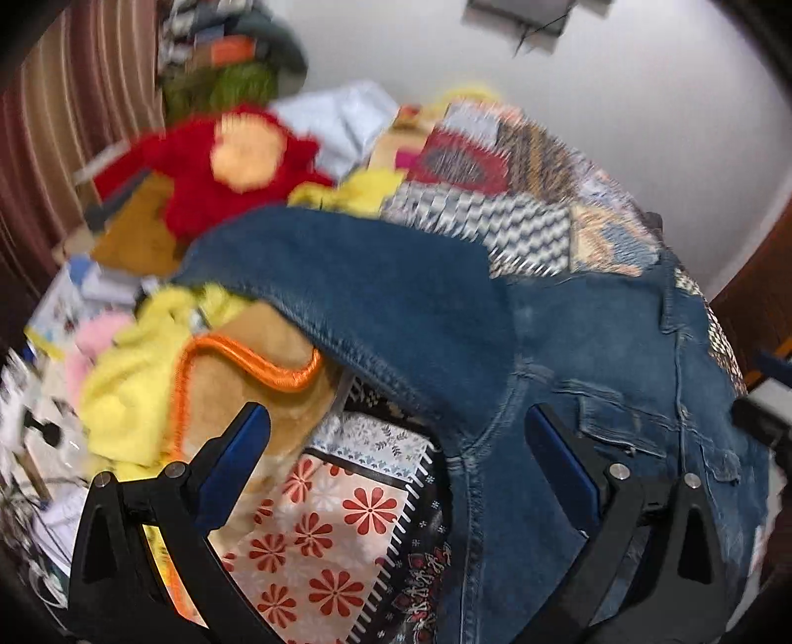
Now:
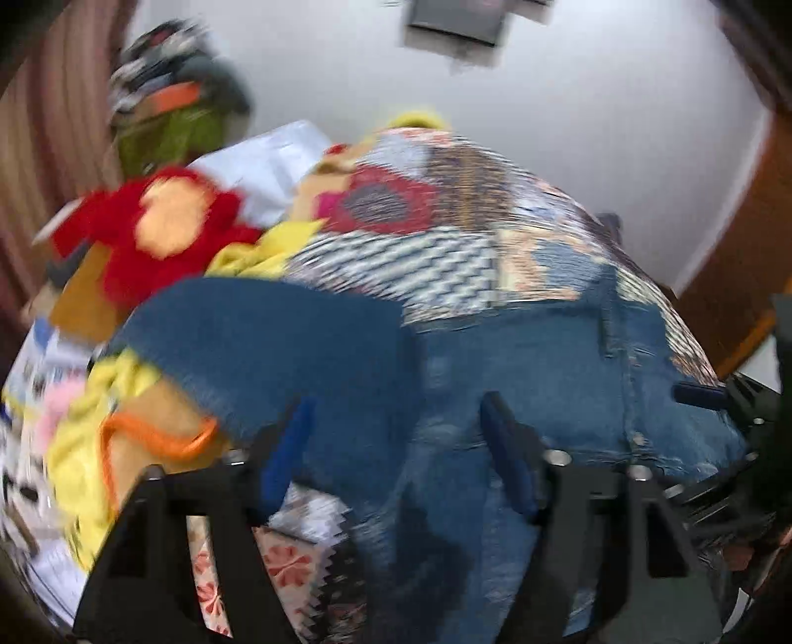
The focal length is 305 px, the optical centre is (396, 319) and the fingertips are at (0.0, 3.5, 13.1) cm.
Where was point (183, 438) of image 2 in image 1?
[290, 365]
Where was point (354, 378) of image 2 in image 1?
[457, 314]
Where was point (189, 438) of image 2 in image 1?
[298, 366]
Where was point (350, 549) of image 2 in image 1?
[438, 491]
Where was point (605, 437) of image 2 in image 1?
[661, 401]
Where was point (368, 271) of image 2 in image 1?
[460, 223]
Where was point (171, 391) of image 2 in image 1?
[272, 313]
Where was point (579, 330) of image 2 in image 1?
[643, 304]
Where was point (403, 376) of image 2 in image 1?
[497, 320]
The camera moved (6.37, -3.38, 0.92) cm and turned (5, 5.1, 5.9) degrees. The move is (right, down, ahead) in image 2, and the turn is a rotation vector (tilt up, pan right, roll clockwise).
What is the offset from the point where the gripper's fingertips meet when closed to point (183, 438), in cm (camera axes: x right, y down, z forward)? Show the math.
Match in image 1: (290, 365)
Lens distortion: too large to triangulate
Depth ≈ 15.5 cm
Right of the camera ≈ -14.2 cm
Down from the camera ≈ 7.9 cm
Offset = (right, down, depth) − fingertips = (-14.2, 7.9, 15.5) − (0.0, 3.5, 13.1) = (-14.2, 4.4, 2.4) cm
Would the fingertips close on that exact spot? no
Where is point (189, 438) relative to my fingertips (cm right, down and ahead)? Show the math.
Match in image 1: (298, 366)
Lens distortion: too large to triangulate
Depth ≈ 15.8 cm
Right of the camera ≈ -13.9 cm
Down from the camera ≈ 8.0 cm
Offset = (right, down, depth) − fingertips = (-13.9, 8.0, 15.8) − (0.0, 3.5, 13.1) = (-13.9, 4.5, 2.7) cm
Would the fingertips close on that exact spot? no
